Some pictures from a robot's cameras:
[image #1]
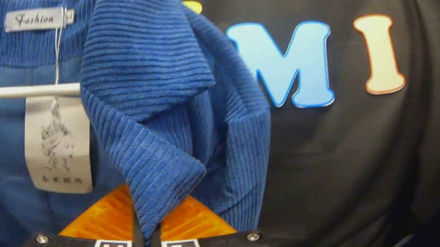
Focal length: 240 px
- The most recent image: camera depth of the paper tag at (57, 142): 14.1 centimetres
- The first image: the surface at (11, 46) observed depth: 10.9 centimetres
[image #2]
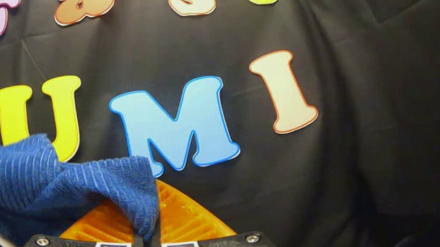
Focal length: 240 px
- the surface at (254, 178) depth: 72.2 centimetres
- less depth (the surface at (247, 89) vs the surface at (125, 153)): the surface at (125, 153)
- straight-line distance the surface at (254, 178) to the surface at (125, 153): 40.4 centimetres
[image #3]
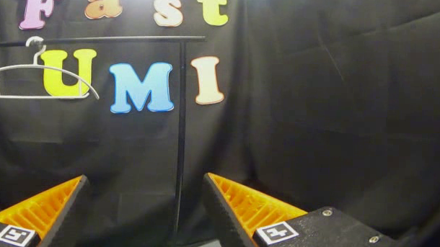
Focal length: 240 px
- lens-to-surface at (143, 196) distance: 116.9 centimetres
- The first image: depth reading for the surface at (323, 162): 76.7 centimetres
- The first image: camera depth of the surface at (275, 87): 72.2 centimetres
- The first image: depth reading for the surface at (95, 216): 9.3 centimetres
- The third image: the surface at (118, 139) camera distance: 109.3 centimetres
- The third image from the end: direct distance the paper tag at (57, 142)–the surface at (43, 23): 10.5 centimetres
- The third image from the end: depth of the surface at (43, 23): 11.4 centimetres
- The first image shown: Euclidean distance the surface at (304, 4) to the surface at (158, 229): 82.9 centimetres
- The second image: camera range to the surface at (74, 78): 58.4 centimetres
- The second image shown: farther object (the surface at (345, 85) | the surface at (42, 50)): the surface at (345, 85)
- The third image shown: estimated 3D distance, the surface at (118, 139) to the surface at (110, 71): 42.4 centimetres
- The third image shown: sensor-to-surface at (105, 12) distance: 106.4 centimetres
